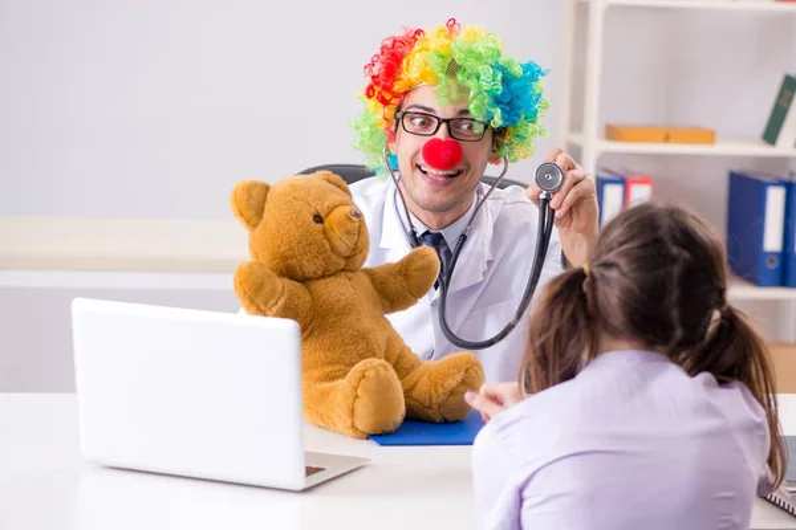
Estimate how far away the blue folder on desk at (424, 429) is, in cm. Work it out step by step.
Edges: (369, 438), (483, 423)
True span ≈ 17.0 cm
Span in the image = √((483 - 369)² + (438 - 423)²) = 115 px
Focal length ≈ 1980 px
Depth = focal length · true span / span in the image = 1980 · 17.0 / 115 = 292.7 cm
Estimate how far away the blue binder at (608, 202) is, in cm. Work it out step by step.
Edges: (601, 170), (601, 227)
True span ≈ 12.8 cm
Span in the image = 227 - 170 = 57 px
Depth = focal length · true span / span in the image = 1980 · 12.8 / 57 = 444.6 cm
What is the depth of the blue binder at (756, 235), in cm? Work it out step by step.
Edges: (758, 173), (754, 284)
True span ≈ 25.5 cm
Span in the image = √((758 - 754)² + (284 - 173)²) = 111 px
Depth = focal length · true span / span in the image = 1980 · 25.5 / 111 = 454.9 cm
